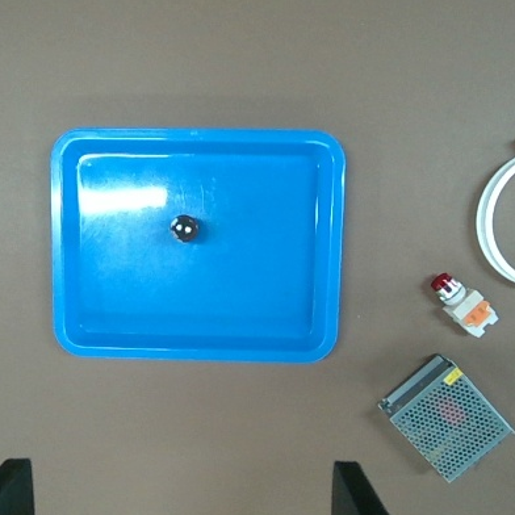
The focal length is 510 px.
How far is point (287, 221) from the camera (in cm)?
60.7
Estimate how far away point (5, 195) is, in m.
0.61
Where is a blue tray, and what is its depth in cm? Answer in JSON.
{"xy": [241, 291], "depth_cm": 61.9}
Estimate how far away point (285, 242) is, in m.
0.61
